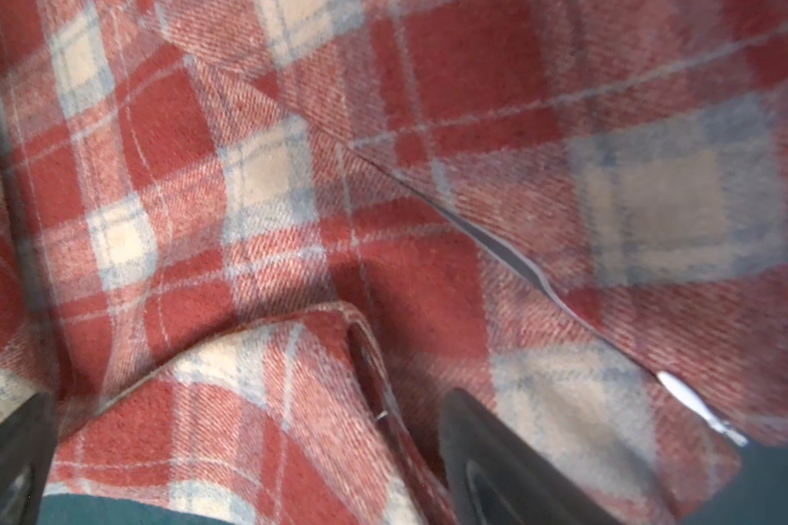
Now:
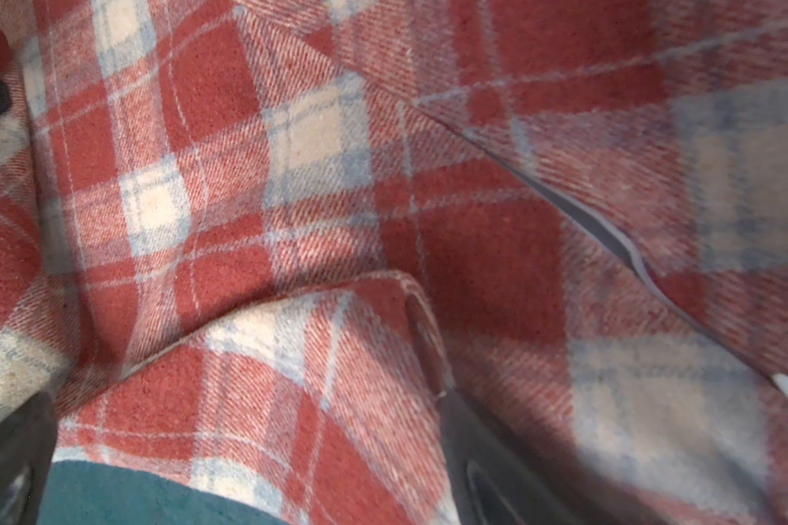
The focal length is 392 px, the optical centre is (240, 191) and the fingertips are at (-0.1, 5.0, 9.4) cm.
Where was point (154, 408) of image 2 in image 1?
[129, 441]
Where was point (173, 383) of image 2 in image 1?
[146, 416]
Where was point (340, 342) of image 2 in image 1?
[294, 371]
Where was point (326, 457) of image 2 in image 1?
[290, 474]
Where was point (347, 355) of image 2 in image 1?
[301, 382]
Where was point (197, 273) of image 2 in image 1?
[164, 307]
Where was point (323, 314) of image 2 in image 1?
[277, 346]
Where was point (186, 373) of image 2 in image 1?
[158, 405]
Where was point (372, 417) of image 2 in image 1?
[325, 438]
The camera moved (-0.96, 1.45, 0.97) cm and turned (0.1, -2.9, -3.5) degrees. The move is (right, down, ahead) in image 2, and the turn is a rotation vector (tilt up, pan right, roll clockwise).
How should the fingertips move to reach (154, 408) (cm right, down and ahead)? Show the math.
Match in image 1: (129, 441)
Lens distortion: small, but non-square pixels can throw off triangulation
Depth ≈ 16.5 cm
Right of the camera ≈ -3.7 cm
Down from the camera ≈ 8.6 cm
From the fingertips = (right, down, depth) - fingertips = (-3.7, 8.6, 16.5) - (-0.1, 5.0, 9.4) = (-3.6, 3.6, 7.1) cm
Is that point where the fingertips would close? no
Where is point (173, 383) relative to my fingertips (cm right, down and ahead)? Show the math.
Match in image 1: (146, 416)
Lens distortion: small, but non-square pixels can throw off triangulation
Depth ≈ 16.2 cm
Right of the camera ≈ -2.8 cm
Down from the camera ≈ 7.4 cm
From the fingertips = (right, down, depth) - fingertips = (-2.8, 7.4, 16.2) - (-0.1, 5.0, 9.4) = (-2.7, 2.4, 6.8) cm
Is that point where the fingertips would close? no
